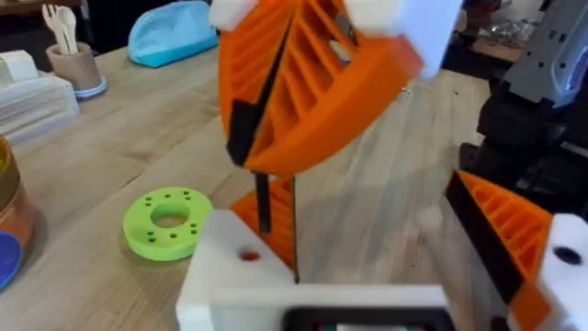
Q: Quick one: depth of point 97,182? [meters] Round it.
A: about 0.39 meters
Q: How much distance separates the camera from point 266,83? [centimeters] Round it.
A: about 11 centimeters
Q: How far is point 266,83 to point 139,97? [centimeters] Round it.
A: about 51 centimeters
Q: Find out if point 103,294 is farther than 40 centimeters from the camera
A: no
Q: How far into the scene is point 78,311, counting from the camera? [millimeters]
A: about 272 millimeters
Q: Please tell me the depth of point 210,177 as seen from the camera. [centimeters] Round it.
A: about 42 centimeters
